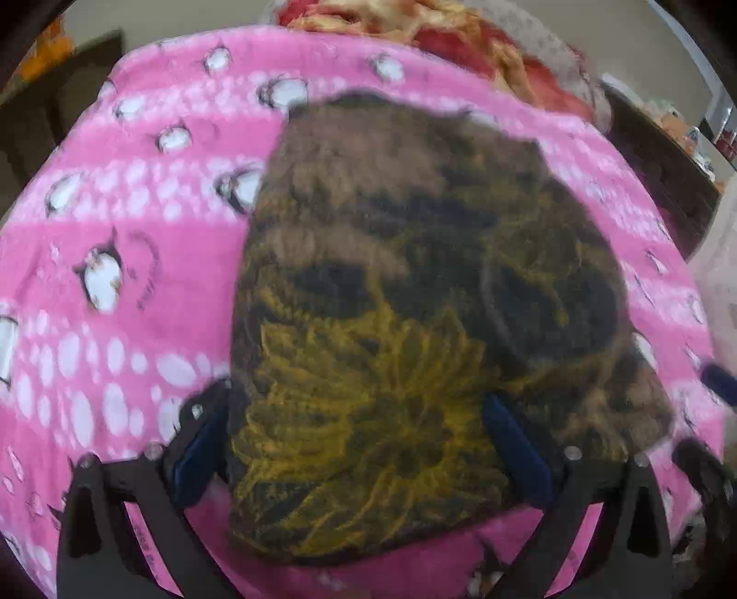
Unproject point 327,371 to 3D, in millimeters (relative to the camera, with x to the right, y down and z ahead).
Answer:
(-10, 18, 78)

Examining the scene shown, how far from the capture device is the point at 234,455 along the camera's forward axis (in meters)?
0.068

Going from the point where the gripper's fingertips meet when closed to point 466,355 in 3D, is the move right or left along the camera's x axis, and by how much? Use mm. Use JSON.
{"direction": "right", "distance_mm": 35}

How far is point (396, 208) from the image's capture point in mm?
115

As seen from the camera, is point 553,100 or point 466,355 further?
point 553,100

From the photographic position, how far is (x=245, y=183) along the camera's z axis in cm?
15.3

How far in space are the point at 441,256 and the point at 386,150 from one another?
0.079 meters

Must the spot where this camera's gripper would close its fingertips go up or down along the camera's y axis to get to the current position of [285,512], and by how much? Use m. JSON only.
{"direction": "down", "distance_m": 0.020}

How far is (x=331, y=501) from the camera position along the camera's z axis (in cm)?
6.4

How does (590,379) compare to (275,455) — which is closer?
(275,455)

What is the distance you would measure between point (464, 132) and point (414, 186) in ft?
0.360

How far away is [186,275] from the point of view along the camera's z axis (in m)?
0.118

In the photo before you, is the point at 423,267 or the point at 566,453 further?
the point at 423,267

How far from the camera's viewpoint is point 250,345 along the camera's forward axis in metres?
0.082

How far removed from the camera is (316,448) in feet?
0.229

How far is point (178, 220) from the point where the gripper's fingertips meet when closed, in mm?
136

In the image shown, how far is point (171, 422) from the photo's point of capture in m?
0.087

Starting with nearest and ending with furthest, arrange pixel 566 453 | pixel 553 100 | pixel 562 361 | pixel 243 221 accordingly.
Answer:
pixel 566 453 < pixel 562 361 < pixel 243 221 < pixel 553 100

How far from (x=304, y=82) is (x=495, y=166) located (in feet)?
0.641

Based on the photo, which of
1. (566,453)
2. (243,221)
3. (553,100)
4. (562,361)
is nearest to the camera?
(566,453)

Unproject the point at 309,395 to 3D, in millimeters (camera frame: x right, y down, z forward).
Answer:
(-15, 24, 75)

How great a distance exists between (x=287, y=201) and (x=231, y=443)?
93 mm

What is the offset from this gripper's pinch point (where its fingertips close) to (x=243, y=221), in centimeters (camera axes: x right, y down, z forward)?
(-6.5, -8.2, 0.8)

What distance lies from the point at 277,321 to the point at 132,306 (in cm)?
8.9

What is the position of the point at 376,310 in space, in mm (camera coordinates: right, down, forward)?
(4, 0, 91)

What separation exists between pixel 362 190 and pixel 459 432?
105 mm

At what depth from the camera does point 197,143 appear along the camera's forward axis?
16.6 centimetres
